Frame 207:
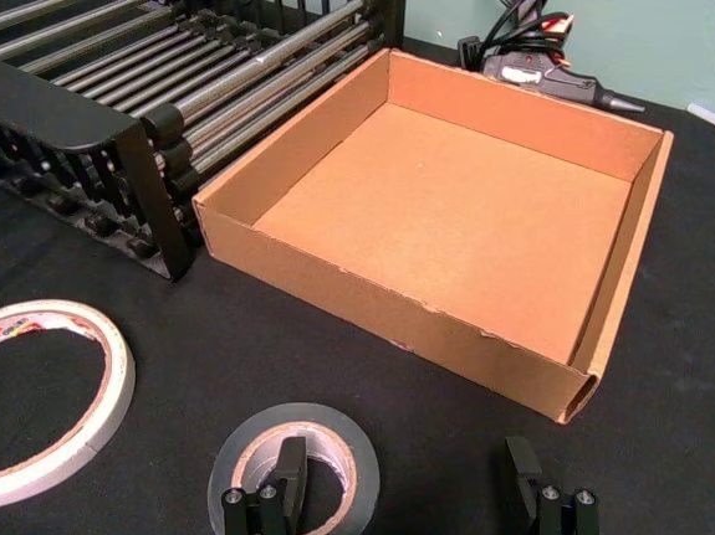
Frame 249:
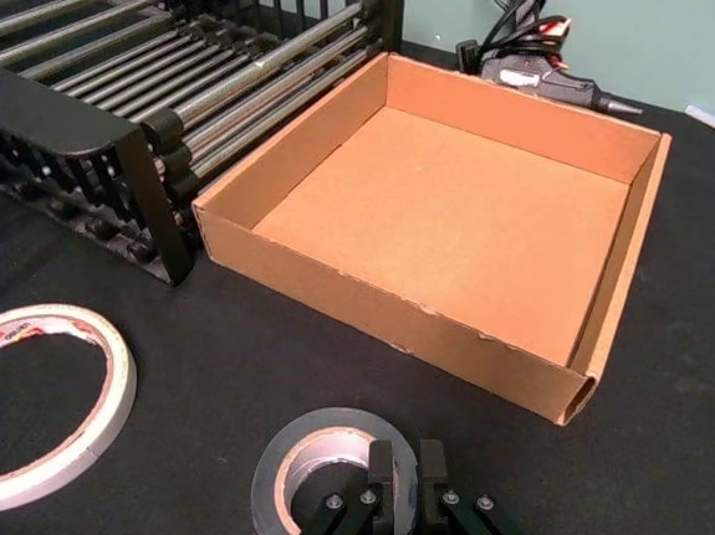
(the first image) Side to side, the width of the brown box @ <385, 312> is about 20.2 cm.
